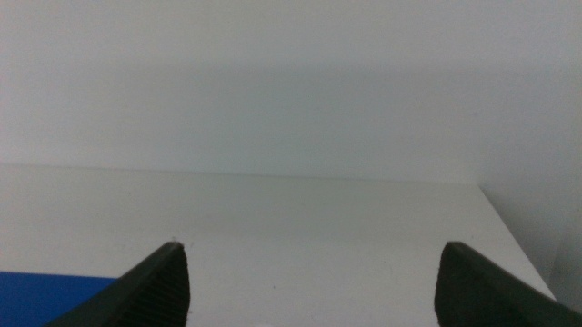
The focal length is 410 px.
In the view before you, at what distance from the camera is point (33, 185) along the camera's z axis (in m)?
0.633

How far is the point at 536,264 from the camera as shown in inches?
27.20

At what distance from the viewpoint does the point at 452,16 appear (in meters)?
0.561

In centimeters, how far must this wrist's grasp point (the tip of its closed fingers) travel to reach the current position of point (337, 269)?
33.2

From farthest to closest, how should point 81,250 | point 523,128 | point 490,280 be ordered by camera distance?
point 523,128 → point 81,250 → point 490,280

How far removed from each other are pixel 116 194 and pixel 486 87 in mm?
558

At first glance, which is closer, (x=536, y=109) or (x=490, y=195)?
(x=536, y=109)

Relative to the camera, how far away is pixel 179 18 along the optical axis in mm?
590

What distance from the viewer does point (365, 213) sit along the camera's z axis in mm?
558

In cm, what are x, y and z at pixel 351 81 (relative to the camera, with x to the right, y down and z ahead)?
(9.8, -12.4, 60.4)

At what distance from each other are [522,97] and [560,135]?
86 mm

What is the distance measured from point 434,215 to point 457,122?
15.8 cm

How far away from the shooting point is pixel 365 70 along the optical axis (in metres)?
0.597

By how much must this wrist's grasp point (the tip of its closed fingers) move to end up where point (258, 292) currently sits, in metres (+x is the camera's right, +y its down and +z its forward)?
(-0.033, 0.092, 0.283)

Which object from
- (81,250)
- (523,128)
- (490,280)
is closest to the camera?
(490,280)

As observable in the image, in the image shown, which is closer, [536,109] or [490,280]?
[490,280]

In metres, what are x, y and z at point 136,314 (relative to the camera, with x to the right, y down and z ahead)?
(-0.030, 0.030, 0.083)

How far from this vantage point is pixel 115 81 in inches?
24.89

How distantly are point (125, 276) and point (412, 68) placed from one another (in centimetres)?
56.9

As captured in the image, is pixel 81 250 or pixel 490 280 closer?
pixel 490 280

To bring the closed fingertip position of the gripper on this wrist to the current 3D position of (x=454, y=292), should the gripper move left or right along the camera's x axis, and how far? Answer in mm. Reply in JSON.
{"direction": "right", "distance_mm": 37}

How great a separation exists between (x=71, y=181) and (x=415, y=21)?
56.7 cm

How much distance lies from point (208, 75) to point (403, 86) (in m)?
0.289

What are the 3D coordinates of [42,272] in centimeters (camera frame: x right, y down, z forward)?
(-25.3, 11.2, 43.0)

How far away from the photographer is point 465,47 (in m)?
0.575

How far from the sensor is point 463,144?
2.059 feet

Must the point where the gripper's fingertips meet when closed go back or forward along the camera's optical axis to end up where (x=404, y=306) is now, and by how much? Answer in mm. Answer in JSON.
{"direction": "forward", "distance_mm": 269}
